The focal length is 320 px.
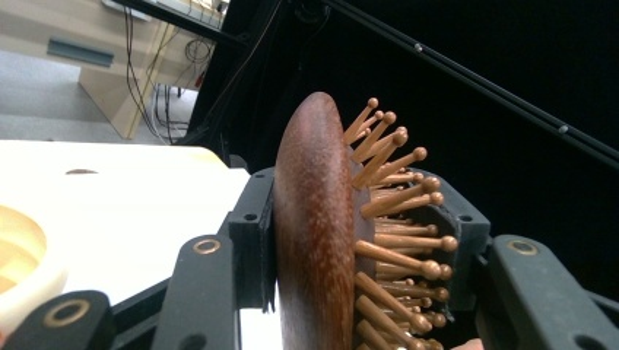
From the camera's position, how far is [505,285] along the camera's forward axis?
0.064 metres

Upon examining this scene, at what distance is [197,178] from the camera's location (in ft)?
1.605

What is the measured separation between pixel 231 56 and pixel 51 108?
2.887 ft

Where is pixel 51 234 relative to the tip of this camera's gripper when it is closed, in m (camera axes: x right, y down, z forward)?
(-0.162, 0.027, 0.072)

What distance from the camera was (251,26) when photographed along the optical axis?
50.41 inches

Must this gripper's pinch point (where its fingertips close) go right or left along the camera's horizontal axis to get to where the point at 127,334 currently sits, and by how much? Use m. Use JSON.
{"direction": "left", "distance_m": 0.046}

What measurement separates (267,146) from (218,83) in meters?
0.365

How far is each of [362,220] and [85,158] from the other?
1.512 ft

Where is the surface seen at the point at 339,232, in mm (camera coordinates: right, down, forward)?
(6, 12, 68)

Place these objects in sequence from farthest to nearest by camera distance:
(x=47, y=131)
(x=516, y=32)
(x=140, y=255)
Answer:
(x=47, y=131) > (x=516, y=32) > (x=140, y=255)

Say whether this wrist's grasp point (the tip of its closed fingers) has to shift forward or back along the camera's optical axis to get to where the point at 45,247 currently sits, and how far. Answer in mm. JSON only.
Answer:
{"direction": "forward", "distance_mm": 64}

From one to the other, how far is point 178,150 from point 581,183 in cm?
105.0

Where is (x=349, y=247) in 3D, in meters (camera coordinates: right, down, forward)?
(0.009, 0.016, 0.069)

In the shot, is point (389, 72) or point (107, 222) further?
point (389, 72)

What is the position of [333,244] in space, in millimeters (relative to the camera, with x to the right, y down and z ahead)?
(5, 15, 67)

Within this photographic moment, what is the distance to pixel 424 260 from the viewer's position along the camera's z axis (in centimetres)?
8.8

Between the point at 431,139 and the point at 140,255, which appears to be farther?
the point at 431,139

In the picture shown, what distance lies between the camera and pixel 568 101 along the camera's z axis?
87.7cm

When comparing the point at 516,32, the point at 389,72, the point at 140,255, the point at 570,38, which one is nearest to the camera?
the point at 140,255

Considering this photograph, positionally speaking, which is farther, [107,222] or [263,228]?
[107,222]

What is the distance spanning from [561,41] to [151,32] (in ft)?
4.770

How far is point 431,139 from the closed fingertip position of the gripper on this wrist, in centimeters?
107.5

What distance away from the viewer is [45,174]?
0.353 meters

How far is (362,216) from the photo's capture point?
0.091 meters

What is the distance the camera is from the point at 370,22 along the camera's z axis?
113.7 centimetres

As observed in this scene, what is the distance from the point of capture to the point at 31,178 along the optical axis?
33.6 cm
